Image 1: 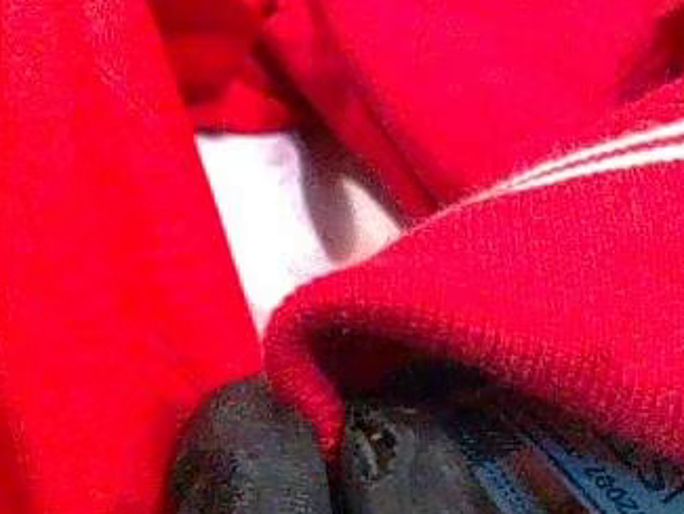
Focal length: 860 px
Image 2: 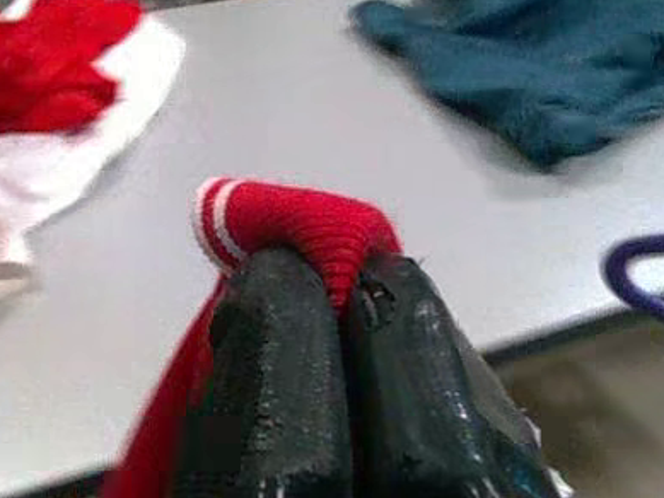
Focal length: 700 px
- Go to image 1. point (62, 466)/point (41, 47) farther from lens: point (41, 47)
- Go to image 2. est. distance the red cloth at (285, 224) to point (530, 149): 373 mm
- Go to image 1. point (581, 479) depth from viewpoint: 86 mm
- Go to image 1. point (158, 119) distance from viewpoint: 117 mm
